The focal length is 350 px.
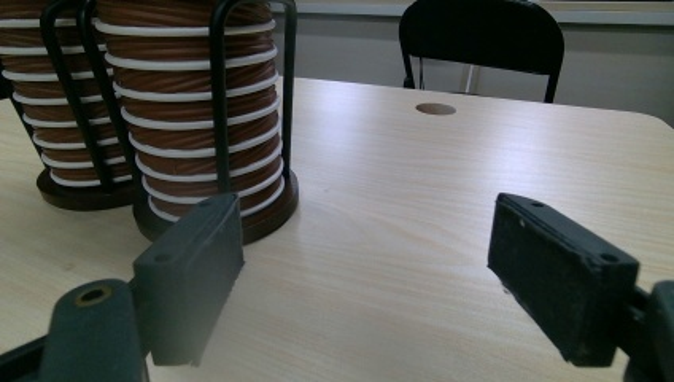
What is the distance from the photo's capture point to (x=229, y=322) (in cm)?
15.9

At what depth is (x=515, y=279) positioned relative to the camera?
0.289ft

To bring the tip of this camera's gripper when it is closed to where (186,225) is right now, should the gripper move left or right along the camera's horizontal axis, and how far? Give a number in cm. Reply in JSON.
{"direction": "left", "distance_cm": 4.4}

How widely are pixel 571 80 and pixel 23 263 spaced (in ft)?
5.387

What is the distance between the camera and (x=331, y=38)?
1.602 metres

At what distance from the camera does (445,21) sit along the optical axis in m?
0.911

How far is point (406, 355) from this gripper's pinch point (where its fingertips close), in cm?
7.3

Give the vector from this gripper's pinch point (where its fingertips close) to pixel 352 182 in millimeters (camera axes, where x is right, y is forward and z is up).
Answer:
(3, 159, 13)

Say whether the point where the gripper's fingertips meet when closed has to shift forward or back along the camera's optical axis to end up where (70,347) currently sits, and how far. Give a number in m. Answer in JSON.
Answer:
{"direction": "back", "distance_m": 0.062}

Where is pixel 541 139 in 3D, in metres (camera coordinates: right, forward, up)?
(0.208, 0.349, 0.052)

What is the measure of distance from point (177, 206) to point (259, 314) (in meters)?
0.079

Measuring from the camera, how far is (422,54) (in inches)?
41.08

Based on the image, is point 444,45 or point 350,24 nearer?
point 444,45

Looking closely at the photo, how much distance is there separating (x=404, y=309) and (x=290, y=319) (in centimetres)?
5.4

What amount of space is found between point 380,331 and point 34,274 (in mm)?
186

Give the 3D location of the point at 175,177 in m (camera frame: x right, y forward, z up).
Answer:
(-0.086, 0.184, 0.007)

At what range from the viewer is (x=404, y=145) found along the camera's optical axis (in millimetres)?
335

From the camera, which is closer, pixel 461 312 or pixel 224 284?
pixel 224 284

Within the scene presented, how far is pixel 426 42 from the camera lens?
1.001 meters

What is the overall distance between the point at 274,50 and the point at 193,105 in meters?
0.055

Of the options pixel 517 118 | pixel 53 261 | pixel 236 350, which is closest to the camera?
pixel 236 350

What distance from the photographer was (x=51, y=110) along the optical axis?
0.210 m

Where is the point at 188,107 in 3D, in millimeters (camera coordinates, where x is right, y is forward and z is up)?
(-72, 167, 40)

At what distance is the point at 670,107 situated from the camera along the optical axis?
1.256 m

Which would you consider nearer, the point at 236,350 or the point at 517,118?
the point at 236,350

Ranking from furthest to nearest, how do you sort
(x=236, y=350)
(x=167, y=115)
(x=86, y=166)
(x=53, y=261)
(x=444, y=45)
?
1. (x=444, y=45)
2. (x=86, y=166)
3. (x=53, y=261)
4. (x=167, y=115)
5. (x=236, y=350)

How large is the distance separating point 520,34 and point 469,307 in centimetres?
86.1
